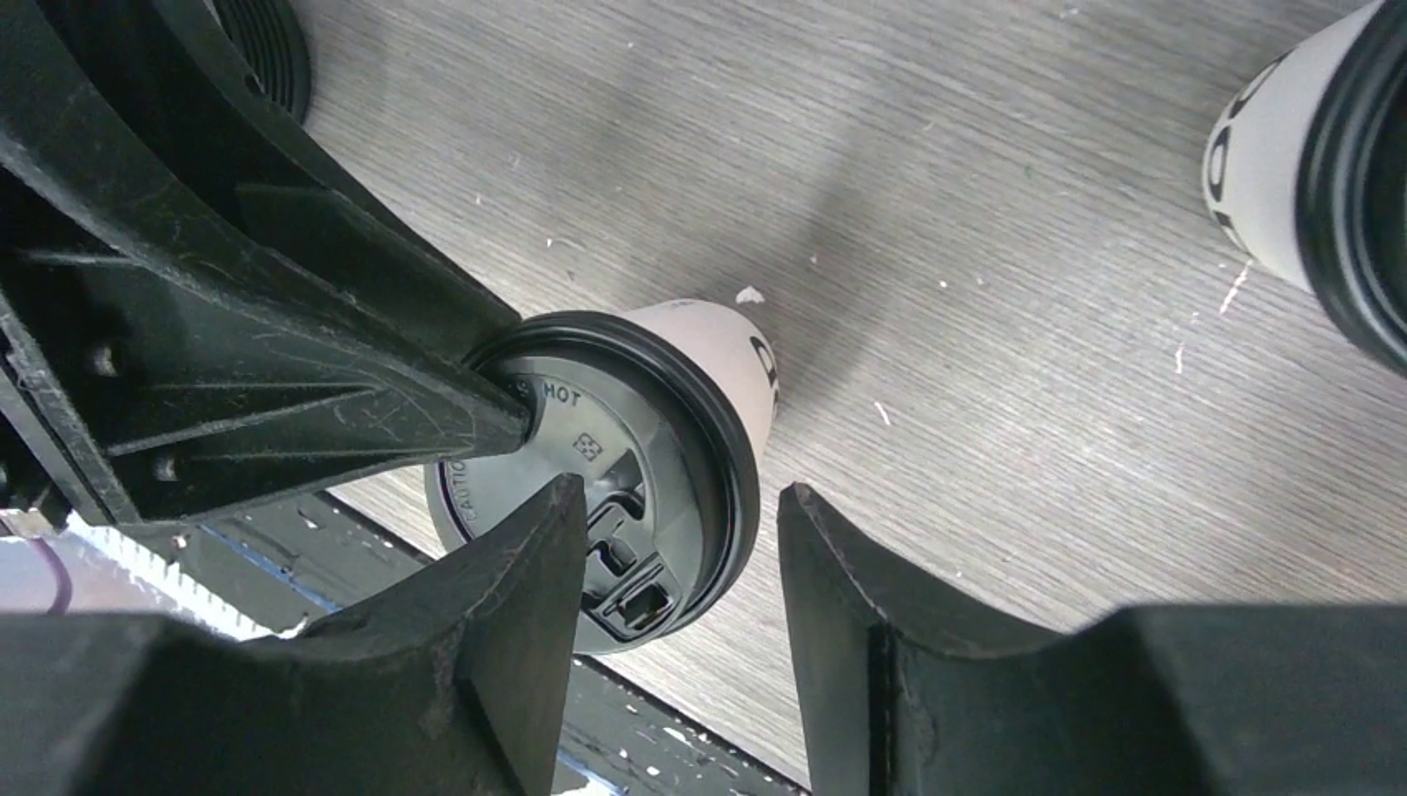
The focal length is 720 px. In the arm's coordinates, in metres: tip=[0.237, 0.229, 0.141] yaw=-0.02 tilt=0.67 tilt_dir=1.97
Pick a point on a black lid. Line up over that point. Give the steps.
Black lid: pixel (1351, 203)
Where the gripper would land: (708, 461)
Gap right in the picture ≈ 0.111 m
Gap up in the picture ≈ 0.058 m
Picture right, in the arm's axes = (cos(yaw), sin(yaw)) = (cos(-0.02), sin(-0.02)) = (1.000, -0.020)
Picture up, in the arm's axes = (-sin(yaw), cos(yaw)) = (0.020, 1.000)
Move = gap right × picture right + gap up × picture up = 0.111 × (1.000, -0.020) + 0.058 × (0.020, 1.000) = (0.112, 0.056) m
Goal = tip + move = (0.237, 0.229) + (0.112, 0.056) = (0.349, 0.285) m
Distance to move = √(0.112² + 0.056²) = 0.125 m
Already lined up (within 0.02 m)? 0.125 ≥ 0.02, so no
